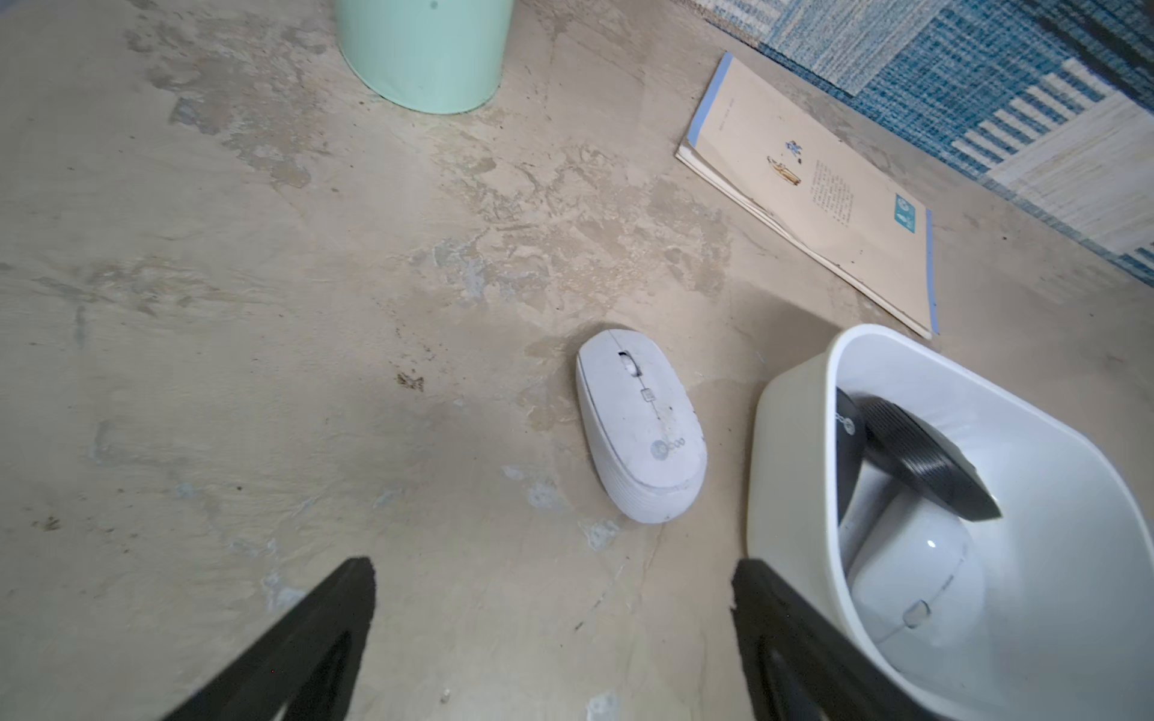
Hey, how wide's the white mouse located at (643,429)? (in inches)
2.3 inches.
What depth would a depth sensor at the camera report for the white mouse located at (643,429)? (in inches)
7.8 inches.
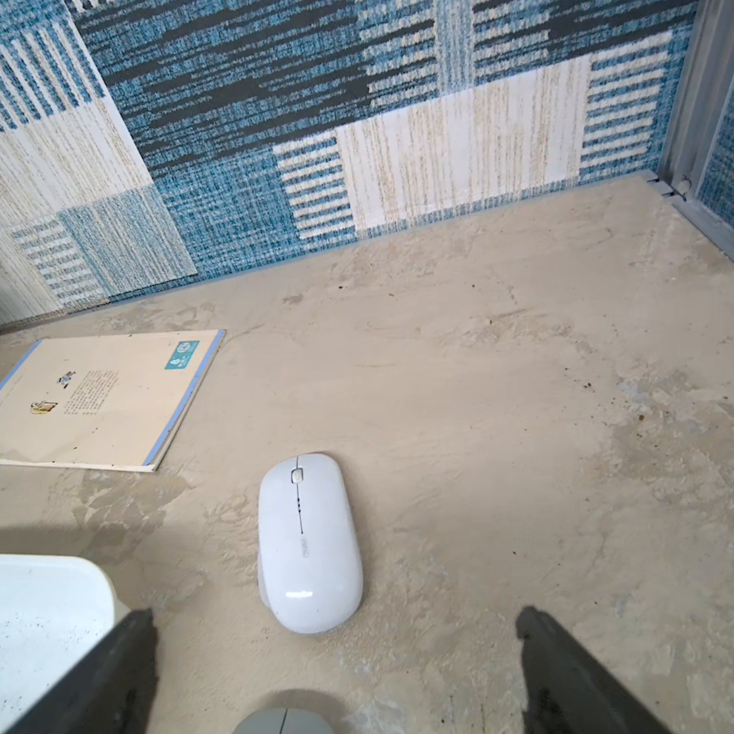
What depth would a depth sensor at the camera report for the white mouse located at (306,538)? (in inches)
10.4 inches.
